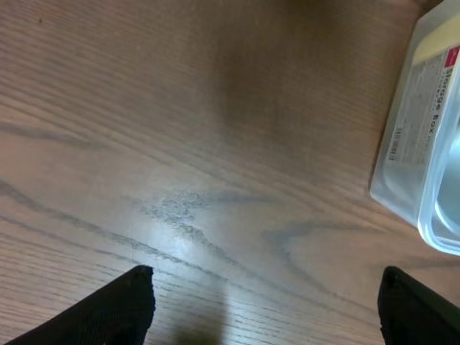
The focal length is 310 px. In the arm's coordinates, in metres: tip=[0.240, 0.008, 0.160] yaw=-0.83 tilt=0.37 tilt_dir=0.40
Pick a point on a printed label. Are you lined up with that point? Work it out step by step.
Printed label: pixel (420, 114)
Where the gripper would land: (234, 190)
Gap right in the image ≈ 0.123 m
Gap up in the image ≈ 0.062 m
Image right, in the arm's axes = (cos(yaw), sin(yaw)) = (cos(-0.83), sin(-0.83)) = (0.675, -0.738)
Image up, in the arm's axes = (-sin(yaw), cos(yaw)) = (0.738, 0.675)
Move = gap right × image right + gap up × image up = 0.123 × (0.675, -0.738) + 0.062 × (0.738, 0.675) = (0.129, -0.049) m
Target = tip + move = (0.240, 0.008) + (0.129, -0.049) = (0.369, -0.041) m
Distance to move = √(0.129² + (-0.049)²) = 0.138 m
Lined up (within 0.02 m)? 0.138 ≥ 0.02, so no
